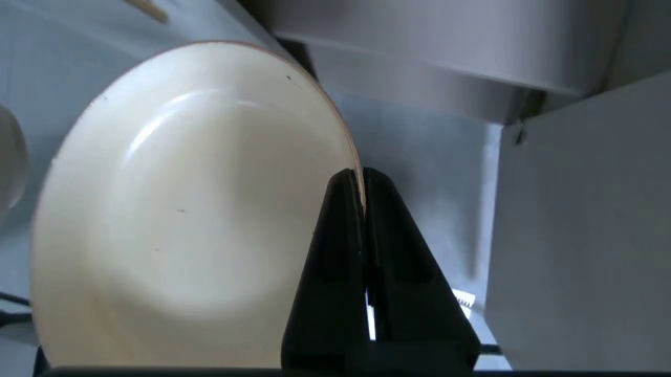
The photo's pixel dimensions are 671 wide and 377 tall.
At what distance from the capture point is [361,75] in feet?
2.356

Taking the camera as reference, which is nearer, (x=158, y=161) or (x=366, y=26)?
(x=158, y=161)

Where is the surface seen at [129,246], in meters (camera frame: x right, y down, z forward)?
(-0.099, 0.029, 0.163)

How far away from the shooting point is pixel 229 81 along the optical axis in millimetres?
152

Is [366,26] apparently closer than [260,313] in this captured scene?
No

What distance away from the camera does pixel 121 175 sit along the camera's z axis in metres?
0.163

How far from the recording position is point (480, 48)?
41.4 cm

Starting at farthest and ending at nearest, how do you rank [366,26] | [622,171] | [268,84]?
[366,26] > [622,171] > [268,84]

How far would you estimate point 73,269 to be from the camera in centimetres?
15.2

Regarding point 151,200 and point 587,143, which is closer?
point 151,200

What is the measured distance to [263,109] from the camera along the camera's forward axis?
154 millimetres

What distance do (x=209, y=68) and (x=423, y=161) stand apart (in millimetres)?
720

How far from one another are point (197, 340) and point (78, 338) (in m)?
0.048

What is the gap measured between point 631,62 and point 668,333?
0.867ft

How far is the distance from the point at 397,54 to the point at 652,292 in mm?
346

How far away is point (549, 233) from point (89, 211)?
48.6 cm

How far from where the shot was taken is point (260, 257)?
0.159 meters

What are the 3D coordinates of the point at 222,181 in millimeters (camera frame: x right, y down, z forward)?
(-53, -3, 163)

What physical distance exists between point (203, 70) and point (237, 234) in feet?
0.249

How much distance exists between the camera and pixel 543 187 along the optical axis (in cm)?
47.7

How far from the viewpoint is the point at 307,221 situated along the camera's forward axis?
0.151 metres

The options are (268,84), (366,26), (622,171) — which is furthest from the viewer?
(366,26)

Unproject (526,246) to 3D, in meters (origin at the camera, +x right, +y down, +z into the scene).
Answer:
(0.290, 0.090, 0.511)
